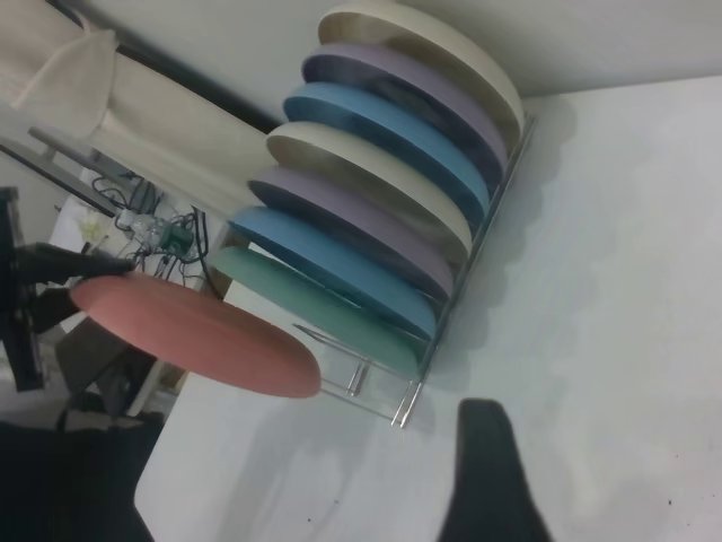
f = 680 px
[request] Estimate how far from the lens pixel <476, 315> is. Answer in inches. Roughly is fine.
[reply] About 23in
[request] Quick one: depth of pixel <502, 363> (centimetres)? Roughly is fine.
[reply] About 54cm
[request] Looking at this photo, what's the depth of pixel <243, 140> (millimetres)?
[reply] About 1006mm
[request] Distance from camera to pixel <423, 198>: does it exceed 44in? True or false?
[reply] False
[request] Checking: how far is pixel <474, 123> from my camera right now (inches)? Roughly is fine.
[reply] About 20in
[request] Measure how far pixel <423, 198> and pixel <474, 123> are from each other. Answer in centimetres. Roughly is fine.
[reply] About 7cm
